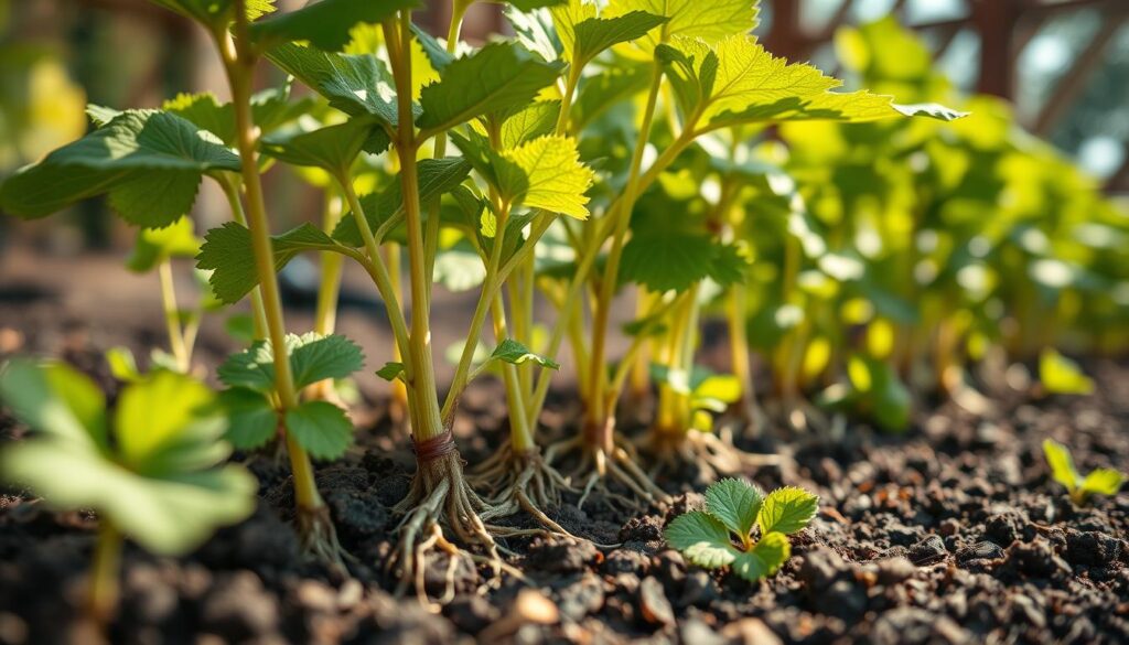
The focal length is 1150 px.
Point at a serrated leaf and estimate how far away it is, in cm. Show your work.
Position in the image: (242, 258)
Edge pixels: (197, 268), (329, 236)
Size in the image = √((329 − 197)² + (268 − 236)²) = 136 px
Actual size ≈ 5.1 cm
Distance = focal length × actual size / size in the image = 1150 × 5.1 / 136 = 43.1 cm
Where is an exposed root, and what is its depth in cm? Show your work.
Position in the image: (431, 517)
Edge pixels: (425, 605), (450, 439)
Size in the image = √((450 − 425)² + (605 − 439)²) = 168 px
Actual size ≈ 6.5 cm
Distance = focal length × actual size / size in the image = 1150 × 6.5 / 168 = 44.5 cm
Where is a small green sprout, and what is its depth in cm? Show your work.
Position in the image: (738, 525)
Edge pixels: (667, 543), (814, 512)
Size in the image = √((814 − 667)² + (543 − 512)²) = 150 px
Actual size ≈ 5.8 cm
Distance = focal length × actual size / size in the image = 1150 × 5.8 / 150 = 44.5 cm
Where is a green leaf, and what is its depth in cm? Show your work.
Position in the image: (484, 85)
Edge pixels: (417, 121), (560, 63)
Size in the image = √((560 − 417)² + (121 − 63)²) = 154 px
Actual size ≈ 5.3 cm
Distance = focal length × actual size / size in the image = 1150 × 5.3 / 154 = 39.6 cm
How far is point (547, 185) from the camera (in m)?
0.422
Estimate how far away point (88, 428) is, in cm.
33.6
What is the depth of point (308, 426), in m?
0.384
